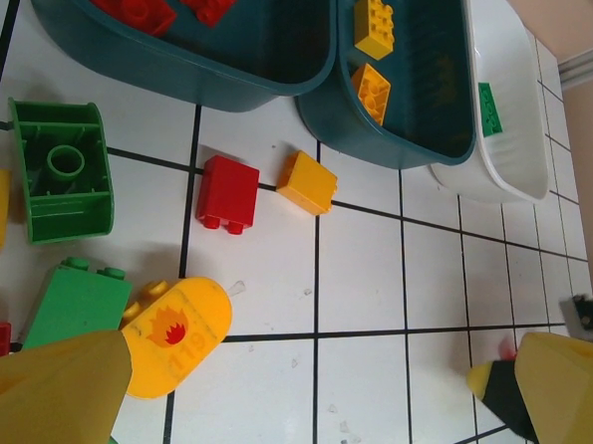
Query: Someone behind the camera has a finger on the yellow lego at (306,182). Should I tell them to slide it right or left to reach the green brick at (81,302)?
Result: left
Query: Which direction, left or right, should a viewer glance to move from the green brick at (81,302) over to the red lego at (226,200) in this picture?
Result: right
